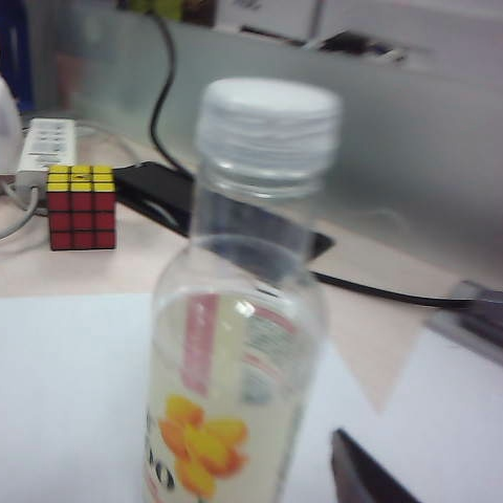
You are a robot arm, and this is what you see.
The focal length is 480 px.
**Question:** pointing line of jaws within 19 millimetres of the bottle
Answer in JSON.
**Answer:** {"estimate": false}

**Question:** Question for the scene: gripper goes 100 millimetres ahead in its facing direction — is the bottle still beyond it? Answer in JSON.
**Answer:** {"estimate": false}

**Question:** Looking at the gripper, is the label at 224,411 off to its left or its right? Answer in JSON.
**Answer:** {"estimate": "right"}

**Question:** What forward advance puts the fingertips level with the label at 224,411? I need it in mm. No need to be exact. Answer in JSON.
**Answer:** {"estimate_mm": 44}

